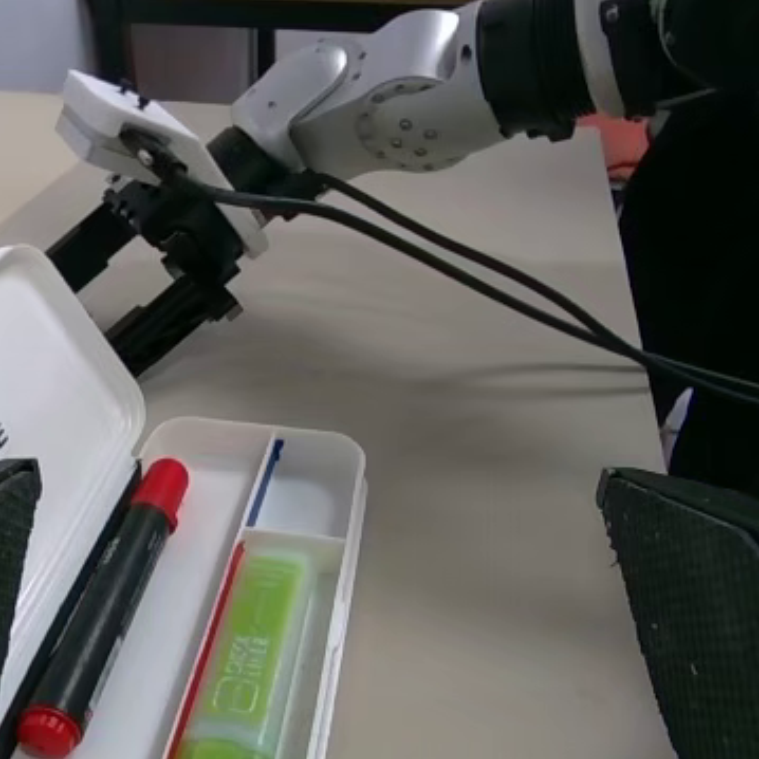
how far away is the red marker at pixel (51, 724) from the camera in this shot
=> 221 mm
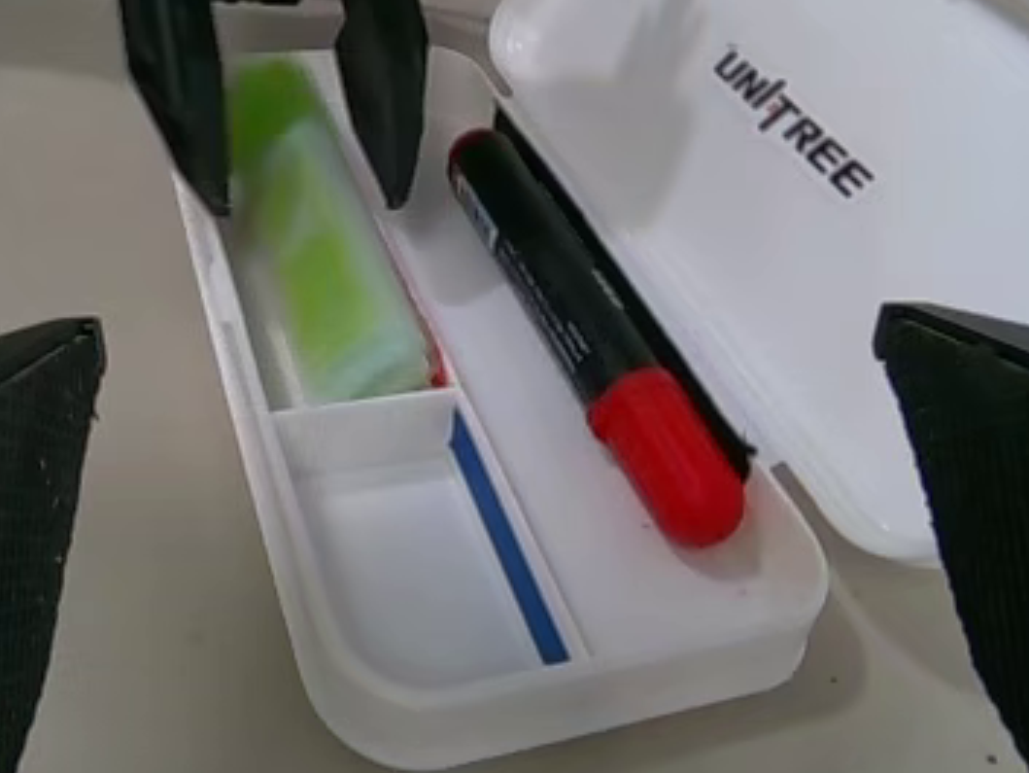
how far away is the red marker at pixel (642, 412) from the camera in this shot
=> 210 mm
